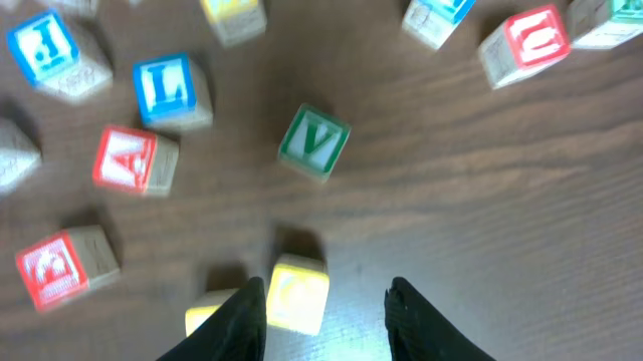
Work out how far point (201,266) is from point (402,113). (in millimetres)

156 millimetres

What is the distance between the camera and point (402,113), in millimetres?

207 millimetres

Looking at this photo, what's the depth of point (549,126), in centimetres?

21.0 centimetres

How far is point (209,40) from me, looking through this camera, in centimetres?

20.6 centimetres

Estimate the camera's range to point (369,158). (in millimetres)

205 millimetres

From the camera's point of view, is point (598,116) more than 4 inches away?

Yes

